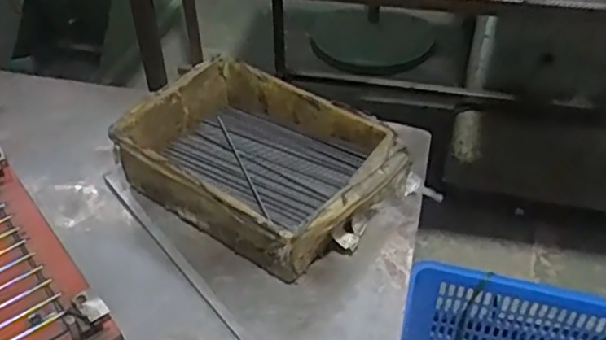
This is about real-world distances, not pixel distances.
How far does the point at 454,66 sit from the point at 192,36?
766 mm

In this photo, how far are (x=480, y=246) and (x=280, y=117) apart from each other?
0.931 metres

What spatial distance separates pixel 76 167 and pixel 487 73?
1.328m

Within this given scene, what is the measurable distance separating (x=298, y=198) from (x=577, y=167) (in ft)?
4.351

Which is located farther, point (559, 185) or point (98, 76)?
point (98, 76)

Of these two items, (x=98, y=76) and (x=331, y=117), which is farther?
(x=98, y=76)

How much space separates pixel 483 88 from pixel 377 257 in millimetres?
1317

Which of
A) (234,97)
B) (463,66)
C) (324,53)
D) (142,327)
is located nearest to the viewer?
(142,327)

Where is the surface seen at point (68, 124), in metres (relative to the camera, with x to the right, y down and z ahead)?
(-0.279, -0.055, 0.756)

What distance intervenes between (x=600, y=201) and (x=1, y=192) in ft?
4.658

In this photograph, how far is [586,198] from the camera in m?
1.581

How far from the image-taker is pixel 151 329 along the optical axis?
55.2 centimetres

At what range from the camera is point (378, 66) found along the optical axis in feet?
6.746

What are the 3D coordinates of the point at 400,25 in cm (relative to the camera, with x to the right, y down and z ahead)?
(28.9, -43.0, 189.1)

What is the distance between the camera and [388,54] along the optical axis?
1.984m

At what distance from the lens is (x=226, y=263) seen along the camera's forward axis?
0.604 meters

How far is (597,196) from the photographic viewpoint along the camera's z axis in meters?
1.597

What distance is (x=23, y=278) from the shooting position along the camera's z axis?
1.890ft

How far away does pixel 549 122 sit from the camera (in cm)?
168.2

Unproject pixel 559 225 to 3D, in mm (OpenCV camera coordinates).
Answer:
(630, 137, 1559)

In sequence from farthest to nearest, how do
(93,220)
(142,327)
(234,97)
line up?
(234,97), (93,220), (142,327)

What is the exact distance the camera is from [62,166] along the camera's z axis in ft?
2.306
